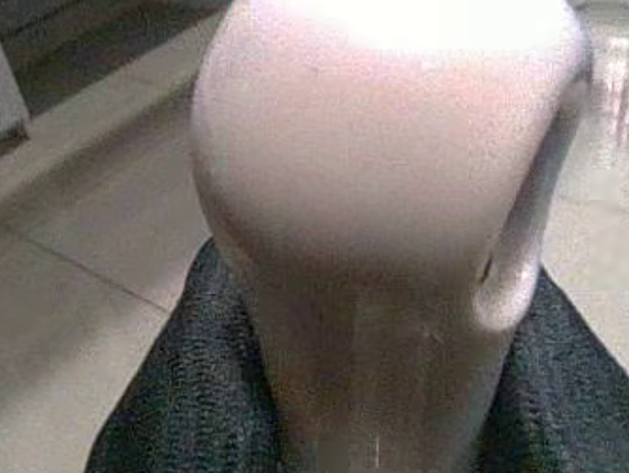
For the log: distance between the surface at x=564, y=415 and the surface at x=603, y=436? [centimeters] 0.3
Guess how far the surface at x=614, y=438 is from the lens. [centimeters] 6.4
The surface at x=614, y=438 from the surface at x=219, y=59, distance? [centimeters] 4.5
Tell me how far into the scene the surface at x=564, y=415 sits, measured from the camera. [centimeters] 6.5
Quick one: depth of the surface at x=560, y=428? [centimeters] 6.4
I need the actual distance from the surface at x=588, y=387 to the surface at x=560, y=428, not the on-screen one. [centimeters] 0.5
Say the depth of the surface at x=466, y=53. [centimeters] 5.6
